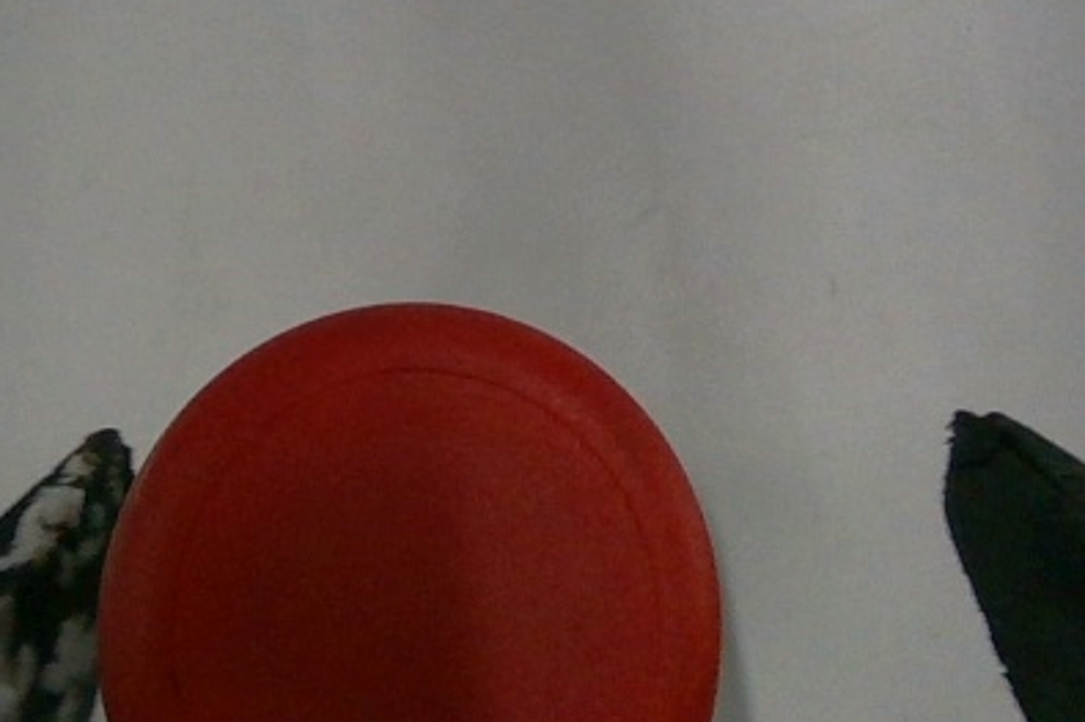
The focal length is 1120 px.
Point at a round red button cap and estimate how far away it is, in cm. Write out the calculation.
Pixel: (413, 599)
Endpoints: (105, 576), (715, 576)
Apparent size = 715 - 105 = 610 px
Actual size ≈ 4.2 cm
Depth = focal length * actual size / apparent size = 1120 * 4.2 / 610 = 7.7 cm
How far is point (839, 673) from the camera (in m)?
0.131
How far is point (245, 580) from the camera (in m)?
0.075
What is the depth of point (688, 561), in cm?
7.8
